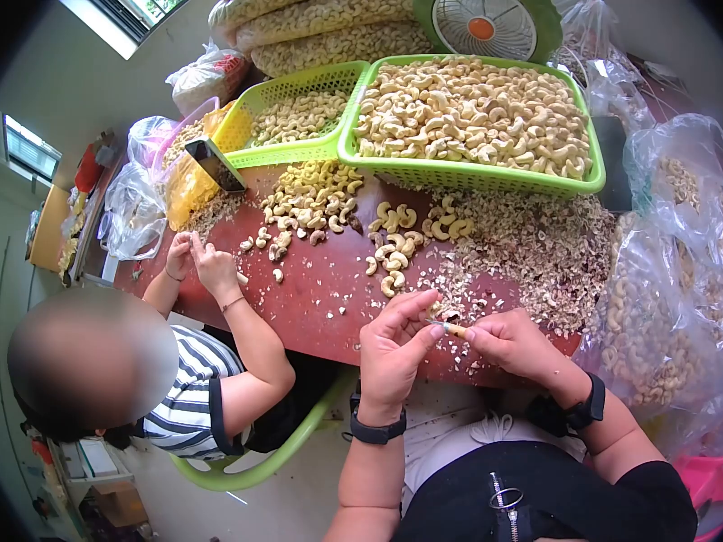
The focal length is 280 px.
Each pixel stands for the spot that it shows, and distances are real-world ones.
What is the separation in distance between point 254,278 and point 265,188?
0.184 m

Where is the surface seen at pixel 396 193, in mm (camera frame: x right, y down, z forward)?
(51, -118, 406)

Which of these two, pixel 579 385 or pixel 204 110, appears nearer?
pixel 579 385

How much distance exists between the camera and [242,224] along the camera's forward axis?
1.623 feet

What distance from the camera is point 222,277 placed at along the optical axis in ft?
1.201

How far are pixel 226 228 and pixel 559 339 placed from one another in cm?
59.3

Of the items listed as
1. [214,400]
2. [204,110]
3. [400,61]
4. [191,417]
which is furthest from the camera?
[204,110]

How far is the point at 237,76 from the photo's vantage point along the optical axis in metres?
0.652

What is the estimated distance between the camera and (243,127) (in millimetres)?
554

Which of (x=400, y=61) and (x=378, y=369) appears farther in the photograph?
(x=400, y=61)

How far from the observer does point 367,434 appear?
25.3 cm

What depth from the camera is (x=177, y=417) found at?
26.2 centimetres

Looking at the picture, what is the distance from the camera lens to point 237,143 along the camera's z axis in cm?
54.7

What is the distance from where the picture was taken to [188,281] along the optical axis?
1.542ft

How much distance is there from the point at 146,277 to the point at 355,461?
0.705 meters

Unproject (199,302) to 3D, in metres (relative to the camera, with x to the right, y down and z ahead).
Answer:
(-0.304, 0.056, 0.453)

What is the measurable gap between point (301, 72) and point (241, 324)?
1.716ft

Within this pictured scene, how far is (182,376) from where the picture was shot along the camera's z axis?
323 millimetres

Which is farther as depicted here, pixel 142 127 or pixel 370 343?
pixel 142 127

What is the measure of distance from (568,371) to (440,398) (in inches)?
9.08

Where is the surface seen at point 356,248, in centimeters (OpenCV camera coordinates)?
(-0.7, -3.2, 39.9)

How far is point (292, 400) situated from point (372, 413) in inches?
11.45

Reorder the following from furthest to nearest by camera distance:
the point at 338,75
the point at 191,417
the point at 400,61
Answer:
the point at 338,75 → the point at 400,61 → the point at 191,417
